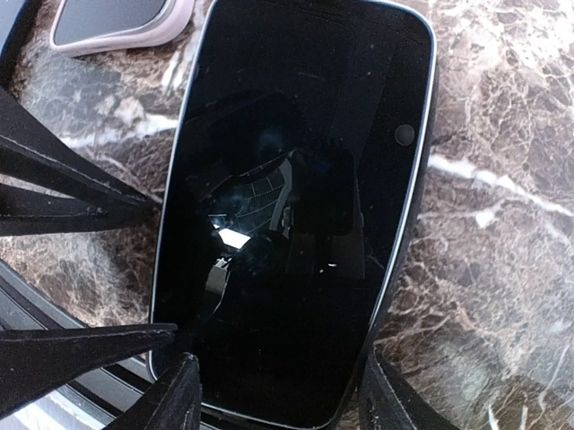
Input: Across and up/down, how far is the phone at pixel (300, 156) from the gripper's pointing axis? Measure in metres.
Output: right by 0.006 metres; up by 0.065 metres
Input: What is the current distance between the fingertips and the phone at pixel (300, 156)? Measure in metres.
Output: 0.070 metres
